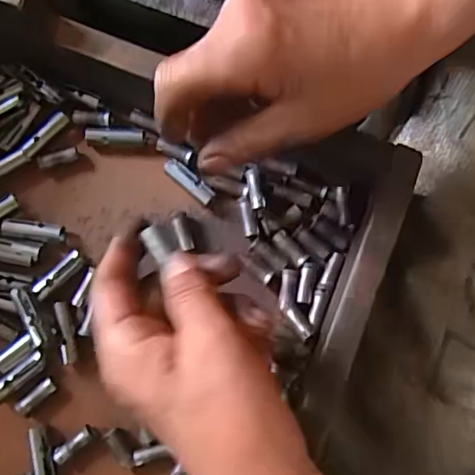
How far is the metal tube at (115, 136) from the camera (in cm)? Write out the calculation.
Edges: (84, 136), (146, 138)
Actual span ≈ 4.0 cm
Apparent span = sqrt((146 - 84)^2 + (138 - 136)^2) = 62 px
Focal length ≈ 550 px
Depth = focal length * actual span / apparent span = 550 * 4.0 / 62 = 35.5 cm
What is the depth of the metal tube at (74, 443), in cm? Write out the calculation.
Edges: (53, 461), (96, 430)
Actual span ≈ 3.0 cm
Apparent span = sqrt((96 - 53)^2 + (461 - 430)^2) = 53 px
Depth = focal length * actual span / apparent span = 550 * 3.0 / 53 = 31.1 cm
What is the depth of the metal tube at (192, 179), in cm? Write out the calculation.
Edges: (165, 161), (213, 202)
Actual span ≈ 4.0 cm
Apparent span = sqrt((213 - 165)^2 + (202 - 161)^2) = 63 px
Depth = focal length * actual span / apparent span = 550 * 4.0 / 63 = 34.9 cm
